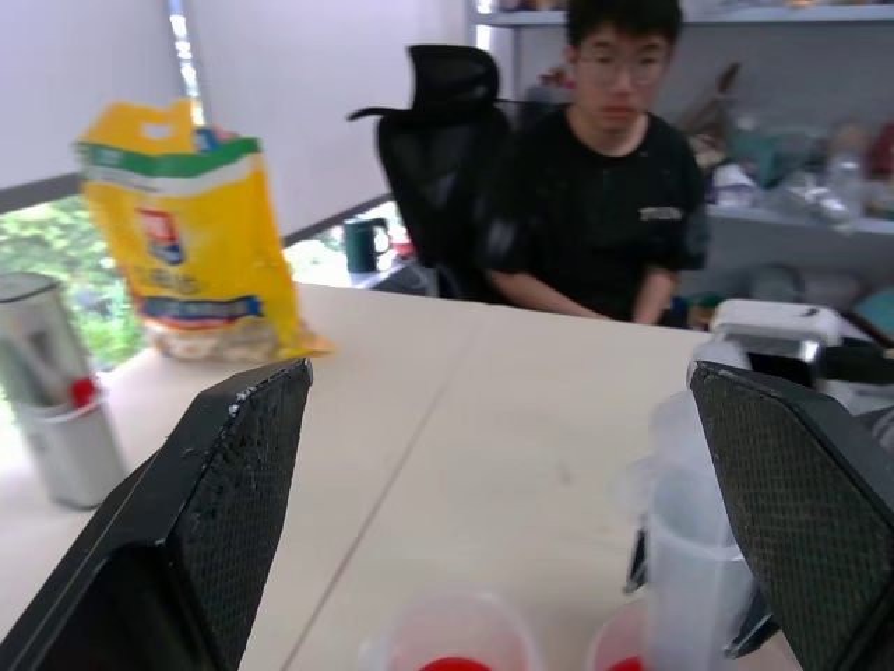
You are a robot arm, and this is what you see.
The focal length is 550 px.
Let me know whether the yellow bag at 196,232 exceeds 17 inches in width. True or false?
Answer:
False
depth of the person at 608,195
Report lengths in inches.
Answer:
40.2 inches
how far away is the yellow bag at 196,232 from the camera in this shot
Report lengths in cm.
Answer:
54.9 centimeters
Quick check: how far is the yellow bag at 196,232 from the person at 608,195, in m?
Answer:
0.746 meters
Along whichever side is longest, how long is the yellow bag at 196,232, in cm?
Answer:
27.3 centimeters
